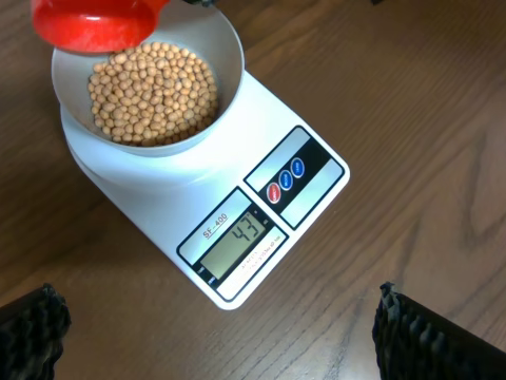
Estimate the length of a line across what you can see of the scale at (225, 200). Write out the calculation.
Real size ≈ 15.2 cm
Edge pixels: (116, 204), (261, 83)
Apparent size = sqrt((261 - 116)^2 + (204 - 83)^2) = 189 px
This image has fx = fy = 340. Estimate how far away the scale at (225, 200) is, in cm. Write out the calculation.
Distance = focal length * real size / apparent size = 340 * 15.2 / 189 = 27.3 cm
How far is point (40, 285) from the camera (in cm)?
25.2
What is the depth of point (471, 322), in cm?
26.9
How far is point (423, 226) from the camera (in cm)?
28.8
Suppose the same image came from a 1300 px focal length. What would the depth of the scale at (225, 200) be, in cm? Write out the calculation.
Distance = focal length * real size / apparent size = 1300 * 15.2 / 189 = 104.6 cm
